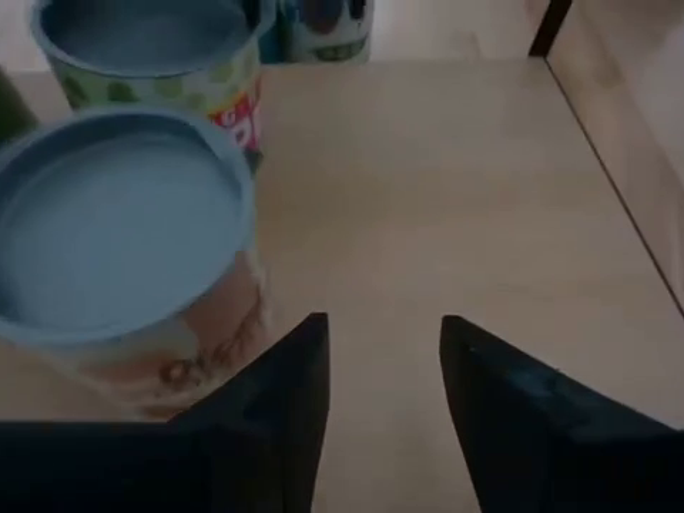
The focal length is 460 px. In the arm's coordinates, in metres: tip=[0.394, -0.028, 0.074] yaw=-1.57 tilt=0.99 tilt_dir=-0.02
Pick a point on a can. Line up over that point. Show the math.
Can: pixel (100, 268)
Where the gripper would land: (382, 399)
Error right in the image: about -0.067 m
Error up in the image: about 0.009 m
Image right, in the arm's axes = (cos(yaw), sin(yaw)) = (cos(-1.57), sin(-1.57)) = (0.001, -1.000)
Image up, in the arm's axes = (-sin(yaw), cos(yaw)) = (1.000, 0.001)
Move = error right * image right + error up * image up = -0.067 * (0.001, -1.000) + 0.009 * (1.000, 0.001) = (0.009, 0.067) m
Goal = tip + move = (0.394, -0.028) + (0.009, 0.067) = (0.403, 0.039) m
Distance to move = sqrt(0.009^2 + 0.067^2) = 0.068 m
Already lined up (within 0.02 m)? 0.068 >= 0.02, so no
